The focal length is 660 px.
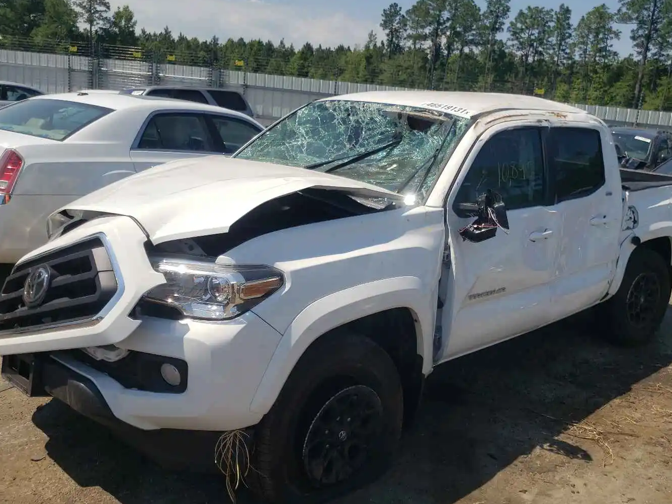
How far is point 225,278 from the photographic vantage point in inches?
103

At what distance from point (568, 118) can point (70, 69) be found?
83.8 feet

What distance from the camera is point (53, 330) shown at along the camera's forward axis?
9.19 feet

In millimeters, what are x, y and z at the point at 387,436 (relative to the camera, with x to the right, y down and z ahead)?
(259, 934, 3328)

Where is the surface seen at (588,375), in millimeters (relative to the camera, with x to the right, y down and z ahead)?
(1977, 967, 5136)

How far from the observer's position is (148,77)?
25527 millimetres

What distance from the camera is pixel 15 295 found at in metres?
3.11

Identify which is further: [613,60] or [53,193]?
[613,60]

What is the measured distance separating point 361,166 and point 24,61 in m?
28.9

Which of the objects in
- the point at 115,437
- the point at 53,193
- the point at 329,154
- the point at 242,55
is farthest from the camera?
the point at 242,55

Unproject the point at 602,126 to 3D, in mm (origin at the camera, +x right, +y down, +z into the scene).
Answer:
(2006, -941, 4960)

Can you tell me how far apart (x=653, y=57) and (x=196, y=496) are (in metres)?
67.6

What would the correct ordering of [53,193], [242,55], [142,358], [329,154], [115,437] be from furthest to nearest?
[242,55], [53,193], [329,154], [115,437], [142,358]

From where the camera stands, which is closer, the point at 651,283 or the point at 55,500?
the point at 55,500

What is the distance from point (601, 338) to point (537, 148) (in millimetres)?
2337

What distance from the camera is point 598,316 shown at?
222 inches

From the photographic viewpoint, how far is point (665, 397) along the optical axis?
481 centimetres

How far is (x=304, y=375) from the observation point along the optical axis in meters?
2.83

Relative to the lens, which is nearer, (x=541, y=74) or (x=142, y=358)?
(x=142, y=358)

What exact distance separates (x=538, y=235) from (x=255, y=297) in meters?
2.16

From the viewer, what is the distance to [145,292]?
262 centimetres

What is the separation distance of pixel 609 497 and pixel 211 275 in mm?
2434

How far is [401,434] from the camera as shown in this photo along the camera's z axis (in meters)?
3.54
